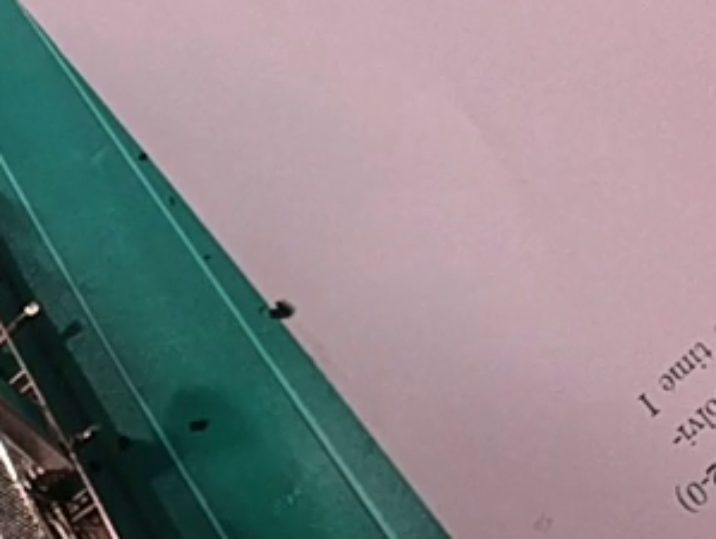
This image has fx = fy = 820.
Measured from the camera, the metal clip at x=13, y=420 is 11.0 cm away.
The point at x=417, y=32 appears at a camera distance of 12.2 cm.
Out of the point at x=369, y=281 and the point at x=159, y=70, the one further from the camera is the point at x=159, y=70.
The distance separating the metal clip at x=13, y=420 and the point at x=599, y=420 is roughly 8.2 cm.
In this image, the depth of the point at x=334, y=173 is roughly 12.1 cm.
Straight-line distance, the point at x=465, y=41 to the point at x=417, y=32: 0.8 cm.
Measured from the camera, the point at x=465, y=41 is 11.9 cm away.
